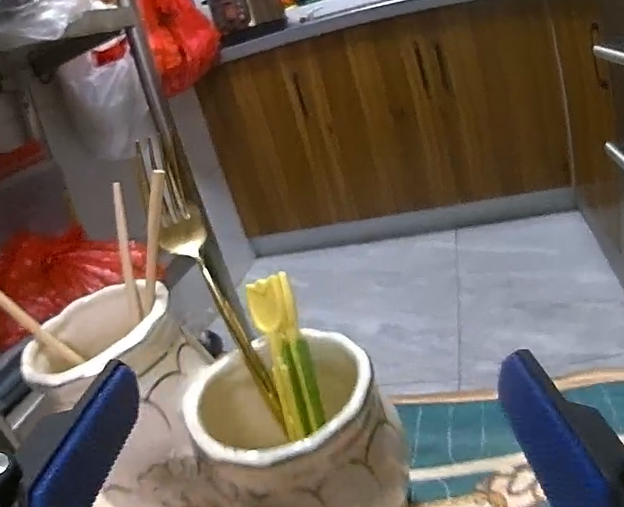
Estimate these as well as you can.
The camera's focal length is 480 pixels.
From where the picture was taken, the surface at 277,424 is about 0.217 metres away.
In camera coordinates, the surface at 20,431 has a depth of 0.440 metres.
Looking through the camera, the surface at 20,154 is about 0.735 metres away.
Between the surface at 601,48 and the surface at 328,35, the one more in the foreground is the surface at 601,48.
